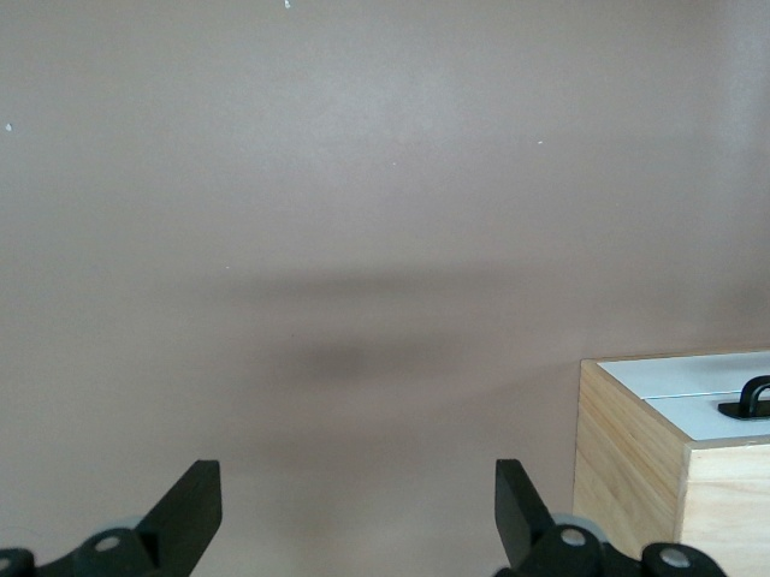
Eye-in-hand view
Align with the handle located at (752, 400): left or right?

right

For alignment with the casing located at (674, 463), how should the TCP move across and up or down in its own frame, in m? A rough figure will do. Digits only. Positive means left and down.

-0.26, 0.11

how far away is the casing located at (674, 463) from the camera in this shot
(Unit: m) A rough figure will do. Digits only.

0.40

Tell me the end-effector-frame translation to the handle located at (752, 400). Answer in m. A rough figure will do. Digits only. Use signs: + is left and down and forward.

-0.35, 0.06, 0.26

